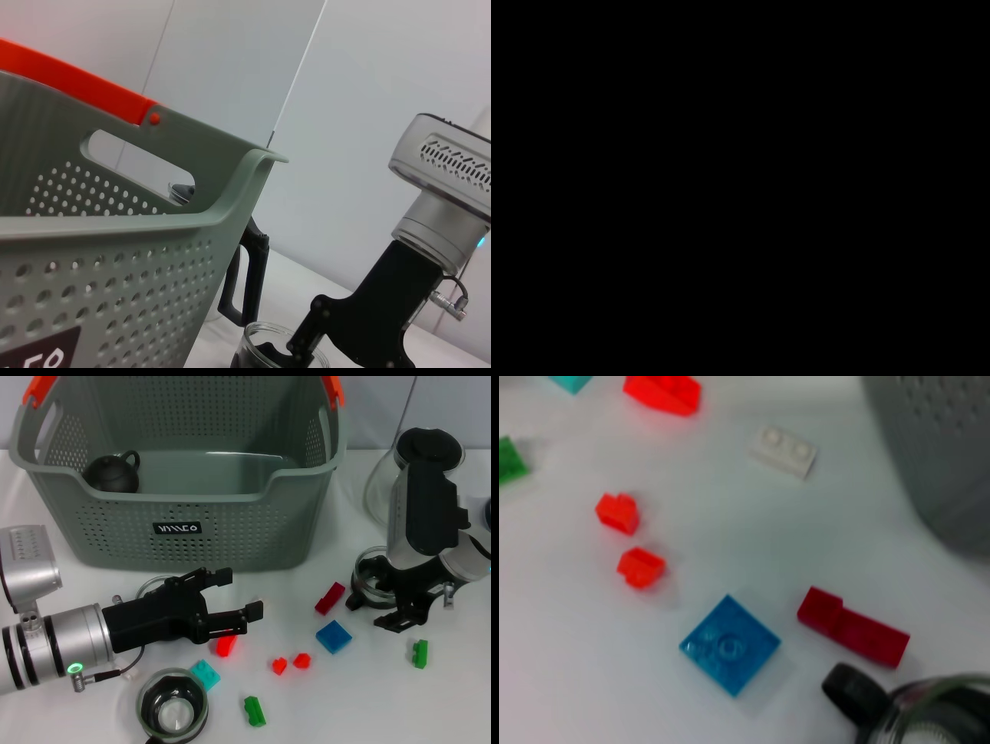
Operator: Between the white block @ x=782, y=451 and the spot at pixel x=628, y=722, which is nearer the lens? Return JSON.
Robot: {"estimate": "spot at pixel x=628, y=722"}
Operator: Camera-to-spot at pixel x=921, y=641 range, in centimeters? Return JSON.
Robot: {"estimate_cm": 22.0}
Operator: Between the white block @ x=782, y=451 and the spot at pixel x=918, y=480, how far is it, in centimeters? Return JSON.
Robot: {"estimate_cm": 6.6}
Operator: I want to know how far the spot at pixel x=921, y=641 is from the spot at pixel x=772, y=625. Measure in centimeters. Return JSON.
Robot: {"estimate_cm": 7.1}
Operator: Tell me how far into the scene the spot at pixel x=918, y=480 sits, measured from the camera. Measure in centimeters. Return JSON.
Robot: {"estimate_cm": 22.2}
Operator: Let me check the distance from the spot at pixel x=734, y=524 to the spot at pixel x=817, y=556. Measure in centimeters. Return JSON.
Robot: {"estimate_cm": 4.4}
